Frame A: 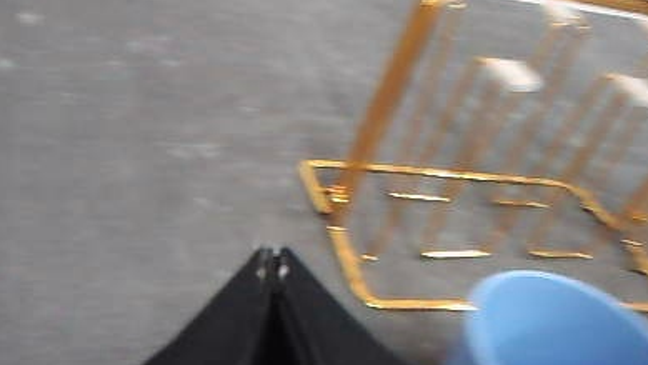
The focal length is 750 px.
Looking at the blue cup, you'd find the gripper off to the left in this shot.
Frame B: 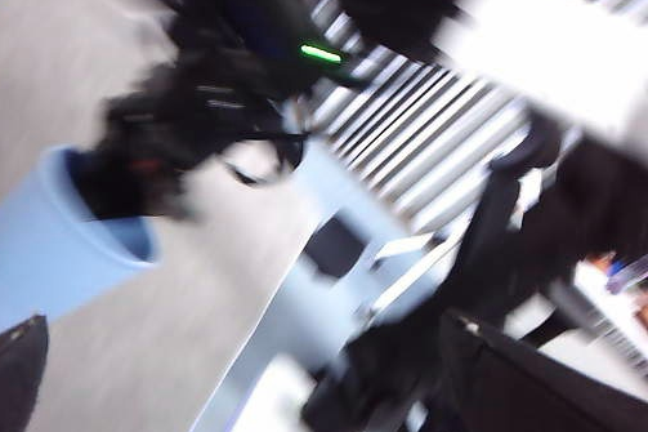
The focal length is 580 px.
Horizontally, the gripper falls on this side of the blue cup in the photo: right
